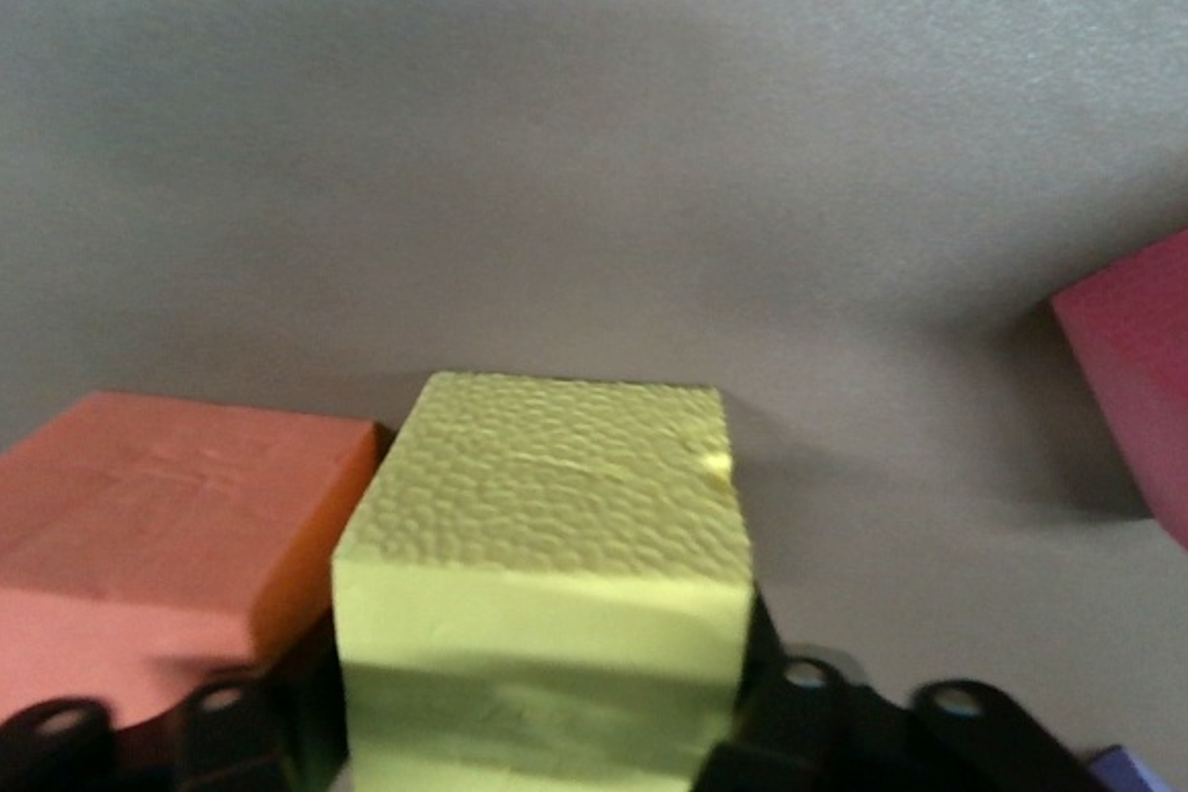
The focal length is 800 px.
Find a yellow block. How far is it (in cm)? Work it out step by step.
Pixel: (550, 565)
Edges: (333, 581), (754, 581)
Size in pixels = 754 - 333 = 421 px
Physical size ≈ 5.5 cm
Depth = focal length × physical size / size in pixels = 800 × 5.5 / 421 = 10.5 cm
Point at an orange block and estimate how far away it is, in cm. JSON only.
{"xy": [128, 544], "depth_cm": 12.6}
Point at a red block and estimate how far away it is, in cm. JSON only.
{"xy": [1174, 384], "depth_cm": 11.2}
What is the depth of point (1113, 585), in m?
0.17
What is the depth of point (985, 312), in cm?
15.0
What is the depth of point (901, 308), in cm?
15.0
